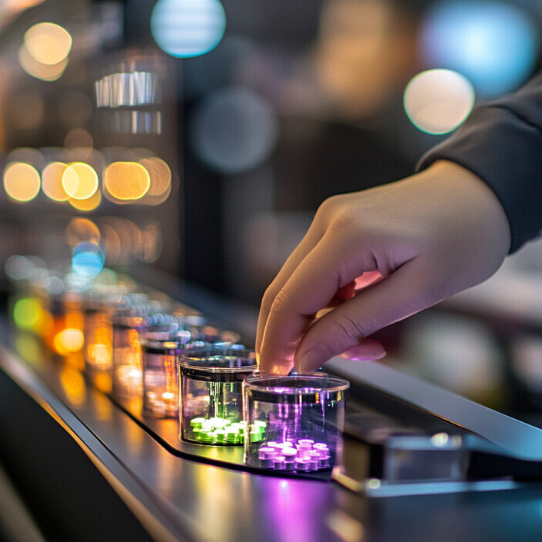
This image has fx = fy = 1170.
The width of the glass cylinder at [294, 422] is 5.2 centimeters.
